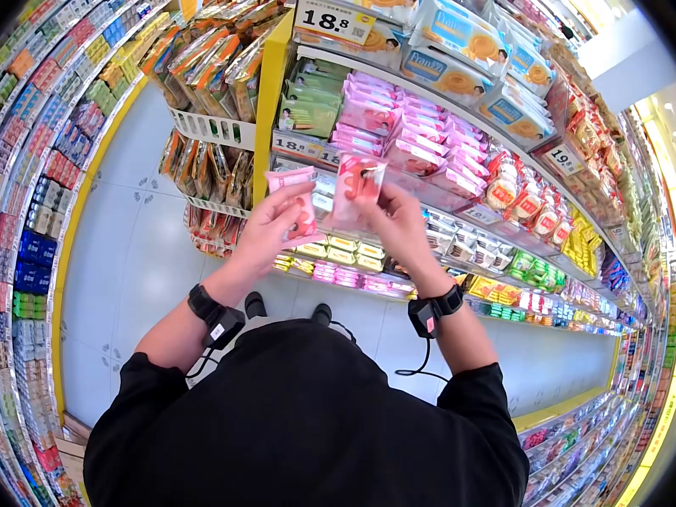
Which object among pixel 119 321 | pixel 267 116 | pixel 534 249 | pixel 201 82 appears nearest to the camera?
pixel 201 82

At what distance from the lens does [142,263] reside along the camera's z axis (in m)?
1.715

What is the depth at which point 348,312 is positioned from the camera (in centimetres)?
166.5

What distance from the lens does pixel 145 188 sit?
1423mm

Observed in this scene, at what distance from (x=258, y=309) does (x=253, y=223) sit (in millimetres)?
1268

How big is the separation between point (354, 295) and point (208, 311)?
137.3 cm

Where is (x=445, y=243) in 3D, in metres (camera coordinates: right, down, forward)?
(0.318, -0.030, 0.725)

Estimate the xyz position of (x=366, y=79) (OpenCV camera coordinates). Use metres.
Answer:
(0.060, -0.350, 0.436)

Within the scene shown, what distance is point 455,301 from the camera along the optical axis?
0.356 metres

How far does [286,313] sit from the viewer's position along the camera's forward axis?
5.010 feet

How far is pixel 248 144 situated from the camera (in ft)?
1.535

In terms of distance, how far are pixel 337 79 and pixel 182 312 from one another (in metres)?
0.508

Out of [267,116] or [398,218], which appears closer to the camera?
[398,218]

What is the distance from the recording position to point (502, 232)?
590 mm

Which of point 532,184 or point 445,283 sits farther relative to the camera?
point 532,184

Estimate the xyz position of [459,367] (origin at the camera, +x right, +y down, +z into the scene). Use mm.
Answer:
(213, 196, 385)

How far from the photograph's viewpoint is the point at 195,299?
32.3cm

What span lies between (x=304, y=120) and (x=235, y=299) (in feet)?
1.038

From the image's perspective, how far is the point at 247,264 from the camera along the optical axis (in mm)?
338

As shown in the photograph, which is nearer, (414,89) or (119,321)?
(414,89)

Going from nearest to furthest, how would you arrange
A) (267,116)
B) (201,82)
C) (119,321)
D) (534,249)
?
(201,82) < (267,116) < (534,249) < (119,321)

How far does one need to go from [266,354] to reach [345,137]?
1.394 ft

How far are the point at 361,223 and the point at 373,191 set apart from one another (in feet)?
0.167
